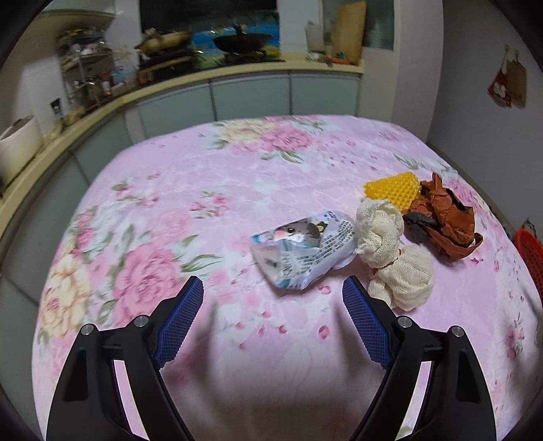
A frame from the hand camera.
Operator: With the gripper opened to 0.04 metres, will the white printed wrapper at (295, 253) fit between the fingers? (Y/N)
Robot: N.
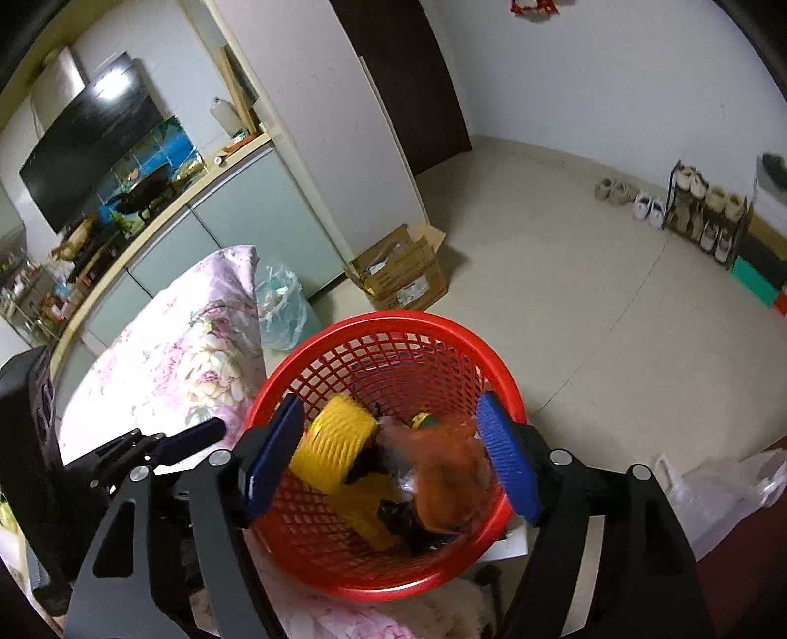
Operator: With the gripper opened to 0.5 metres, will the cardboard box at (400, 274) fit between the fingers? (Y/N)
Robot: Y.
